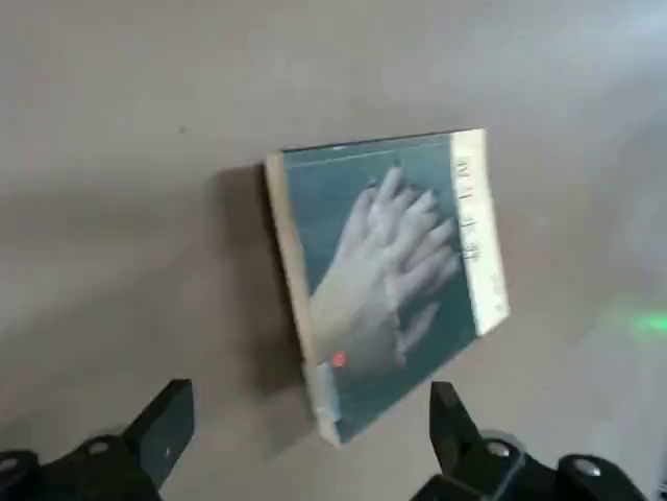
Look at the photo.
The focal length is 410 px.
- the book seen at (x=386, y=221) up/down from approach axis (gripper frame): up: 59 mm
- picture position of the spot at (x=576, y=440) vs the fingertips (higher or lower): lower
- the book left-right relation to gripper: right
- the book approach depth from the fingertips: 105 mm
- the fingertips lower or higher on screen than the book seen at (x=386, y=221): lower
